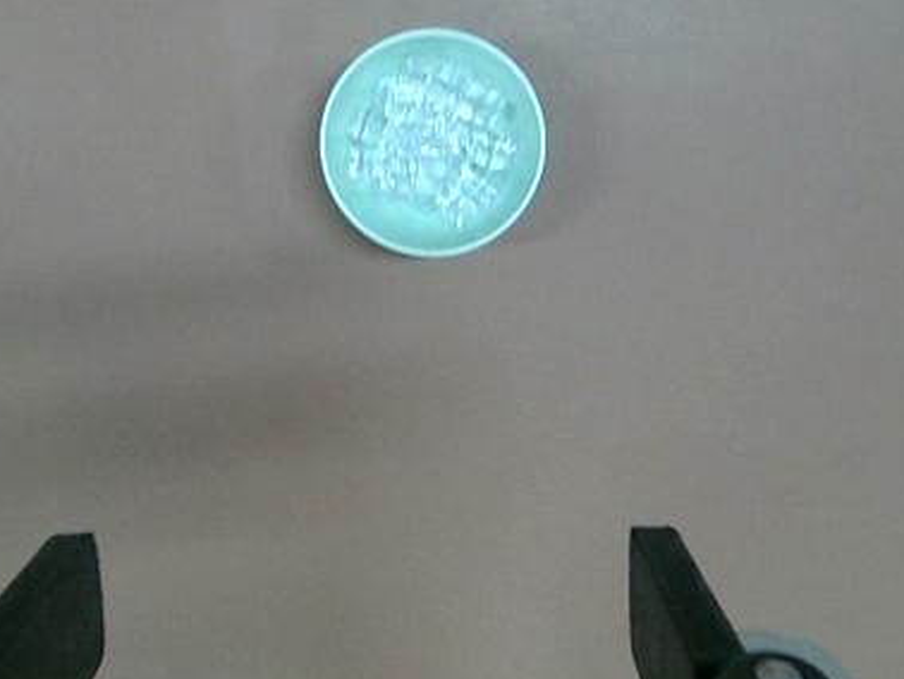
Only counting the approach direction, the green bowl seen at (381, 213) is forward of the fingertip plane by 0.42 m.
